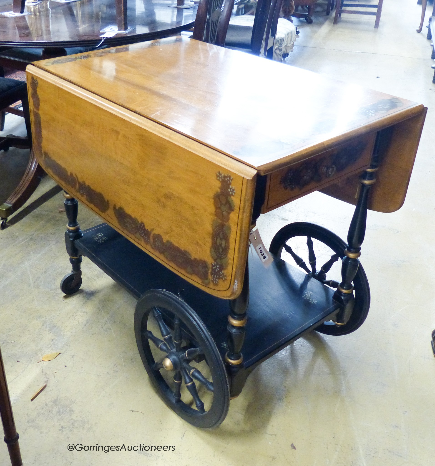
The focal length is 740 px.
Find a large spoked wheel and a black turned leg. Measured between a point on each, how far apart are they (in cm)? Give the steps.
Large spoked wheel: pixel (181, 358), depth ≈ 196.4 cm
Black turned leg: pixel (355, 241), depth ≈ 205.6 cm
Offset across the image ≈ 57.1 cm
Depth offset = 205.6 − 196.4 = 9.2 cm
Distance = √(offset across the image² + depth offset²) = √(57.1² + 9.2²) = 57.8 cm
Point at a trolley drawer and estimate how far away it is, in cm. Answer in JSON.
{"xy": [318, 172], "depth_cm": 178.4}
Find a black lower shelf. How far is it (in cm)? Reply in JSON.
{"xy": [268, 294], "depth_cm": 219.9}
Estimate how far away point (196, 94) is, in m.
1.926
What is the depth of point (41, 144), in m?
2.207
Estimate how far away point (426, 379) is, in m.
2.192
